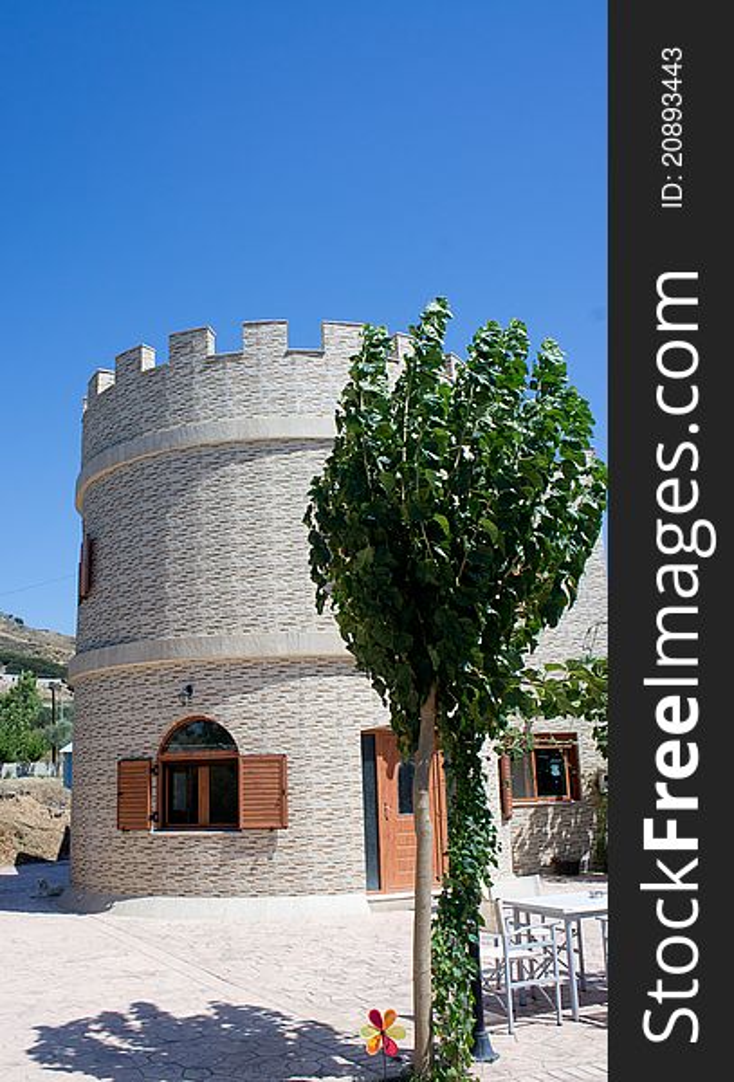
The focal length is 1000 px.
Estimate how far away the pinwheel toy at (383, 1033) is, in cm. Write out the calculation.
Opposite edges: (387, 1008), (387, 1057)
Real size ≈ 29.9 cm
Apparent size = 1057 − 1008 = 49 px
Distance = focal length × real size ÷ apparent size = 1000 × 29.9 ÷ 49 = 610.2 cm
